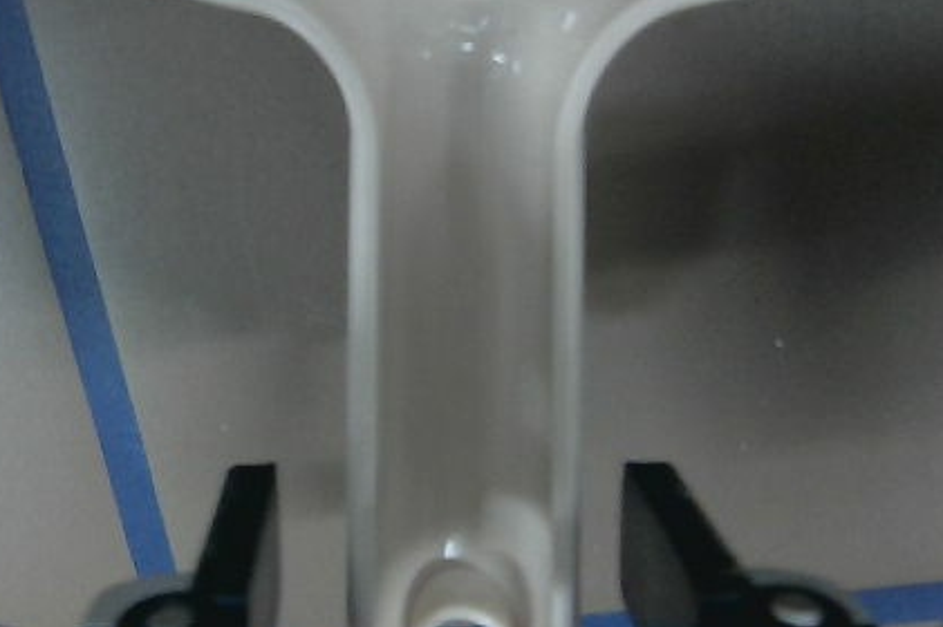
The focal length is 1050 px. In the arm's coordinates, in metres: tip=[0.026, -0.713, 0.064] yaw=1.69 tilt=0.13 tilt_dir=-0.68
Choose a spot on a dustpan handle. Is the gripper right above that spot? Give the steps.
Dustpan handle: at (462, 281)
Spot straight below the gripper: (456, 483)
Error right in the picture ≈ 0.001 m
Error up in the picture ≈ 0.031 m
Picture right, in the arm's axes = (cos(yaw), sin(yaw)) = (cos(1.69), sin(1.69)) = (-0.119, 0.993)
Picture up, in the arm's axes = (-sin(yaw), cos(yaw)) = (-0.993, -0.119)
Move = error right × picture right + error up × picture up = 0.001 × (-0.119, 0.993) + 0.031 × (-0.993, -0.119) = (-0.031, -0.003) m
New position = tip + move = (0.026, -0.713) + (-0.031, -0.003) = (-0.005, -0.716) m
Distance to move = √((-0.031)² + (-0.003)²) = 0.031 m
Lined up (within 0.02 m)? 0.031 ≥ 0.02, so no
